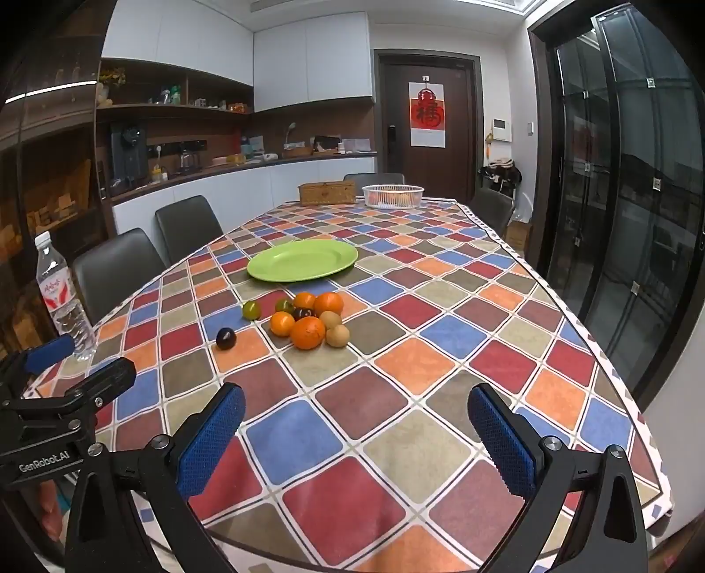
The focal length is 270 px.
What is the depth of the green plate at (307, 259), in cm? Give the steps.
Actual size: about 22.0 cm
Edges: (247, 269), (357, 251)
Size in the image = sqrt((357 - 247)^2 + (269 - 251)^2) = 111 px
Distance from the camera = focal length * actual size / size in the image = 270 * 22.0 / 111 = 53.5 cm
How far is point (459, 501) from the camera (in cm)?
15.0
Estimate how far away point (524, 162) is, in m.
1.686
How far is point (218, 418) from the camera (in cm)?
8.3
